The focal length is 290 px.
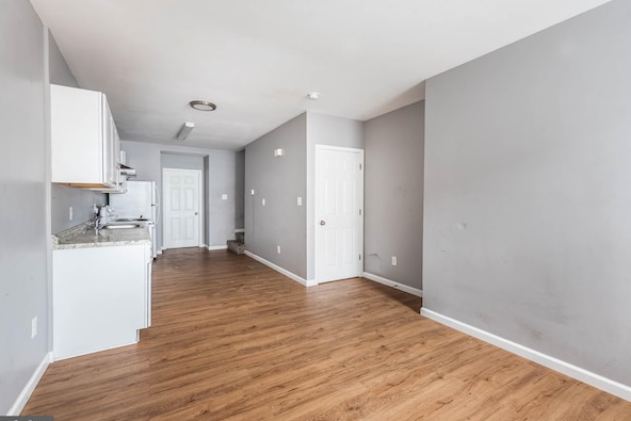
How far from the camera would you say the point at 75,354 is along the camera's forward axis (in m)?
2.31

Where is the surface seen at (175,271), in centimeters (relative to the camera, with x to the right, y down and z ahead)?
(-239, 104, 505)

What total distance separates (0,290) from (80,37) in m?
1.94

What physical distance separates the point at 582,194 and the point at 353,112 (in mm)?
2842

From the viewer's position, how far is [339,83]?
3.15 m

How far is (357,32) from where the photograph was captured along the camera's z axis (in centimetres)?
220

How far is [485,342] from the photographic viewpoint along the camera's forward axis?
251 centimetres

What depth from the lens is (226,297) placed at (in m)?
3.71

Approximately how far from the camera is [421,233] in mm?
3684

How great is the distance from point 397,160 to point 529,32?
2020 mm

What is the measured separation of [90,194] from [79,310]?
252 cm

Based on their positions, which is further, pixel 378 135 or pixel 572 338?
pixel 378 135

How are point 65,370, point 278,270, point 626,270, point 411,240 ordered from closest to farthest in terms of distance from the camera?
point 626,270 < point 65,370 < point 411,240 < point 278,270

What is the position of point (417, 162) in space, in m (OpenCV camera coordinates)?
(1.31, -0.61, 3.74)

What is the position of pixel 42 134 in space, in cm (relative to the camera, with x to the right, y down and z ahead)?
(-191, -53, 209)

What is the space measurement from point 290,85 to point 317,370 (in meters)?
2.77

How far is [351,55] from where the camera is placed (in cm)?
255

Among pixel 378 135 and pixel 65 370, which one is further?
pixel 378 135

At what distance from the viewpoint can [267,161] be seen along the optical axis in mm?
5479

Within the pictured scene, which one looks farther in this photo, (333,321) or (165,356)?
(333,321)

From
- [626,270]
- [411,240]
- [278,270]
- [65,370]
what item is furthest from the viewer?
[278,270]

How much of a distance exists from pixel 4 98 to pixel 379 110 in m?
3.61

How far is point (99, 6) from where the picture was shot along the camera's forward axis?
76.8 inches
